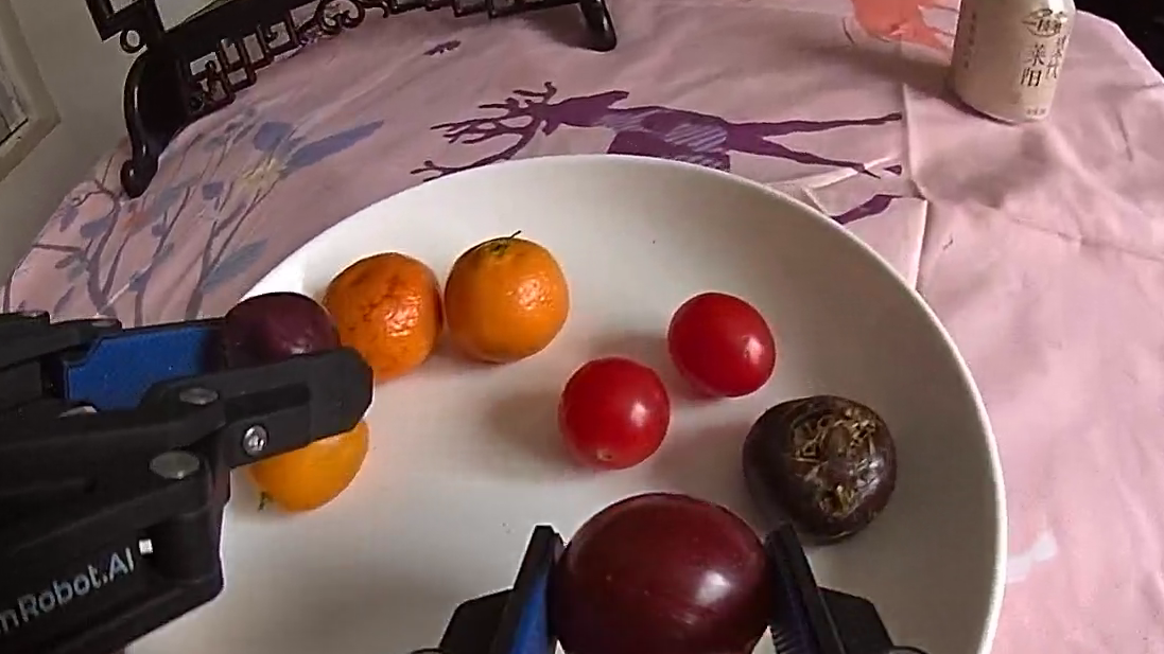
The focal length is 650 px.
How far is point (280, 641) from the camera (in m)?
0.156
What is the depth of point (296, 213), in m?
0.291
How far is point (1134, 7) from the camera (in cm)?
166.9
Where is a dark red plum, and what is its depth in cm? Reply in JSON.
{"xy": [660, 602], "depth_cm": 10.0}
